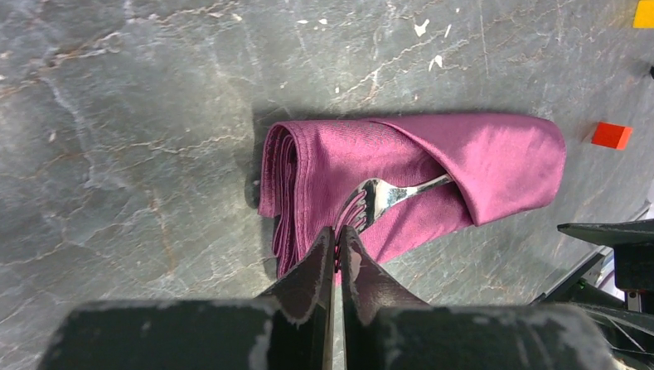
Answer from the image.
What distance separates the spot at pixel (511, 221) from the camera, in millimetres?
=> 341 mm
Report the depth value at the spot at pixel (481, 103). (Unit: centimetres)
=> 25.2 cm
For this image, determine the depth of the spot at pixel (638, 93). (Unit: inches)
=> 16.7 in
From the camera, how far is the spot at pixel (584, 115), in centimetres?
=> 35.6 cm
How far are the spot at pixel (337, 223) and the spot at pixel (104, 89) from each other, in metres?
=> 0.112 m
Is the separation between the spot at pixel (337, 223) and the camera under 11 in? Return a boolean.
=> true
